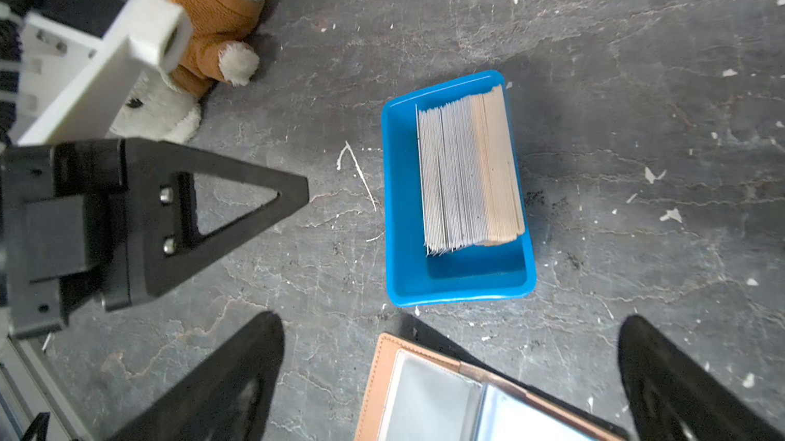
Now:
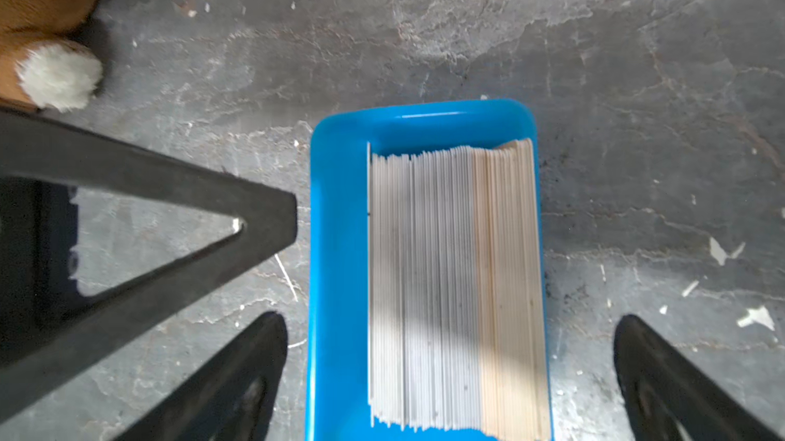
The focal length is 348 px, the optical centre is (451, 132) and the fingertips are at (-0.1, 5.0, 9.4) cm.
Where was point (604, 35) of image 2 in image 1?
[587, 47]
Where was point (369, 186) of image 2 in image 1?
[418, 129]
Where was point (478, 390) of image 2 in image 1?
[485, 218]
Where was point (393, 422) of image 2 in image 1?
[440, 247]
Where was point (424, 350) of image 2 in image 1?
[454, 204]
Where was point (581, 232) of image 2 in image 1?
[566, 164]
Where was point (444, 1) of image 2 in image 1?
[489, 25]
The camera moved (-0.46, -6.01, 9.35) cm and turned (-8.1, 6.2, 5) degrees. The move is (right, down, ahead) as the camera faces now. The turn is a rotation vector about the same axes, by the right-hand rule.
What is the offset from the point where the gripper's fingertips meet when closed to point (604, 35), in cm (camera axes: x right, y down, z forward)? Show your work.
In image 1: (587, 47)
Lens distortion: small
Without the rotation = (587, 47) rotated by (8.1, -6.2, -5) degrees = (540, -14)
Shift in x = 540 - 604 = -64 px
Pixels from centre = 540 - 451 = 89 px
Depth = (focal length * move right - pixels from centre * move ahead) / shift = (348 * (-0.46) - 89 * 9.35) / (-64) = (-160.08 - 832.15) / (-64) = -992.23 / (-64) = 15.5 cm
Right of the camera: about 6.8 cm
Down from the camera: about -4.1 cm
Offset = (right, down, depth) - fingertips = (6.8, -4.1, 15.5) - (-0.1, 5.0, 9.4) = (6.9, -9.1, 6.1) cm
Between the fingers? no
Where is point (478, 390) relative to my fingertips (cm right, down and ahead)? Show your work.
In image 1: (485, 218)
Lens distortion: small
Without the rotation = (485, 218) rotated by (8.1, -6.2, -5) degrees = (452, 165)
Shift in y = 165 - 390 = -225 px
Pixels from centre = 165 - 132 = 33 px
Depth = (focal length * move down - pixels from centre * move ahead) / shift = (348 * (-6.01) - 33 * 9.35) / (-225) = (-2091.48 - 308.55) / (-225) = -2400.03 / (-225) = 10.7 cm
Right of the camera: about 0.8 cm
Down from the camera: about 7.5 cm
Offset = (right, down, depth) - fingertips = (0.8, 7.5, 10.7) - (-0.1, 5.0, 9.4) = (0.9, 2.5, 1.3) cm
Between the fingers? no
